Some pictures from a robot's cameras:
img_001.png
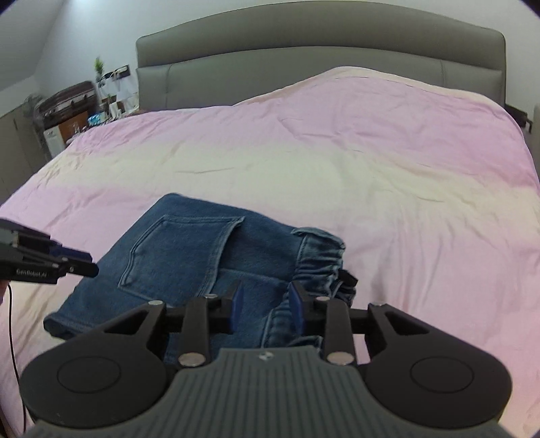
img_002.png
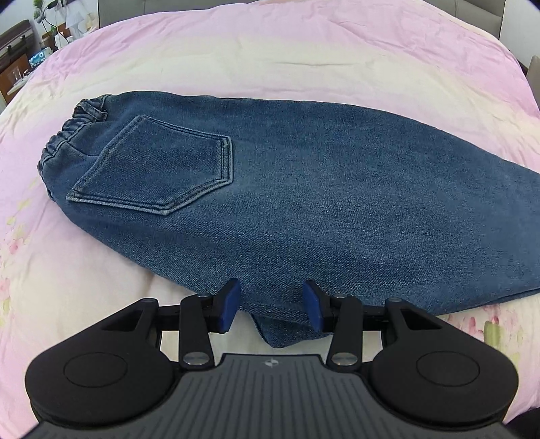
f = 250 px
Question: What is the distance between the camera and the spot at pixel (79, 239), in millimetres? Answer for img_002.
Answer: 192

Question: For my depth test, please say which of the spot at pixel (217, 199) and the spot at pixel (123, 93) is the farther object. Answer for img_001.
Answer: spot at pixel (123, 93)

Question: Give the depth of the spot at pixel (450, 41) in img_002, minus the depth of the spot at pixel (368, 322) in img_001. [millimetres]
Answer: 344

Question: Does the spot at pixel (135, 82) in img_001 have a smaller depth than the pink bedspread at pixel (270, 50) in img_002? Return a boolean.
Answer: false

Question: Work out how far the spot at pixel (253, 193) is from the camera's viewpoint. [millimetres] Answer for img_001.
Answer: 441

